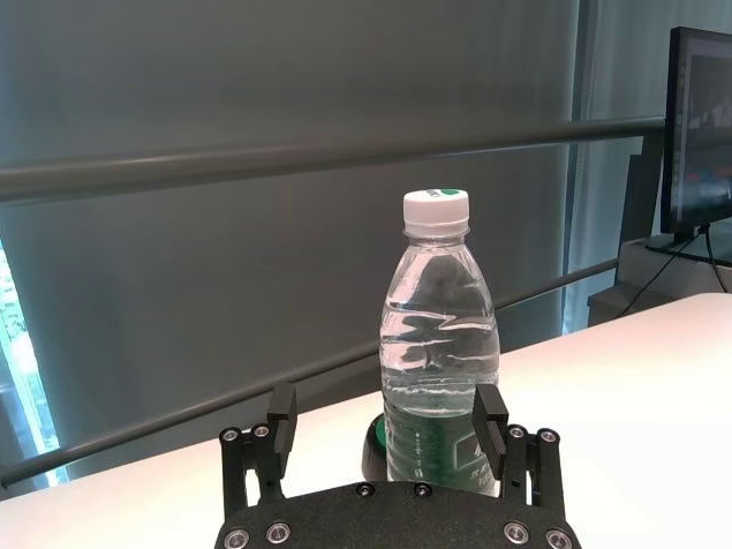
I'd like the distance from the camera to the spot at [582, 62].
about 45.7 in
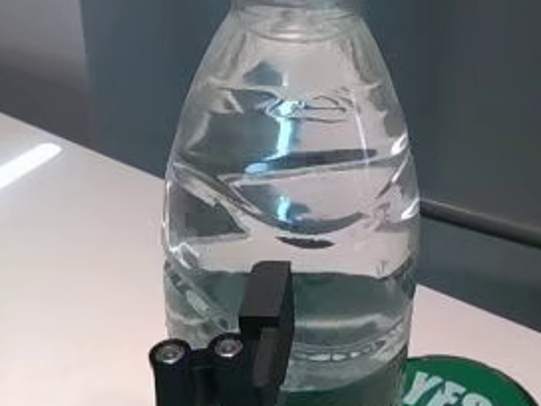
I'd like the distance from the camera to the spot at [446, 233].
about 38.4 in
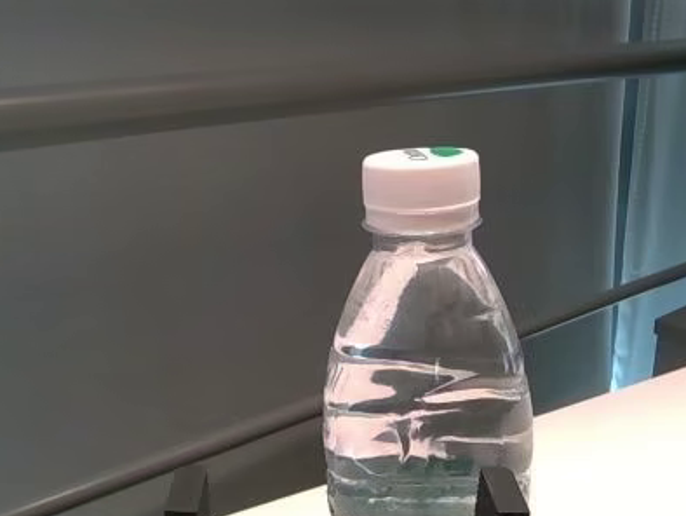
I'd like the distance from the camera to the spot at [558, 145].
about 46.1 in
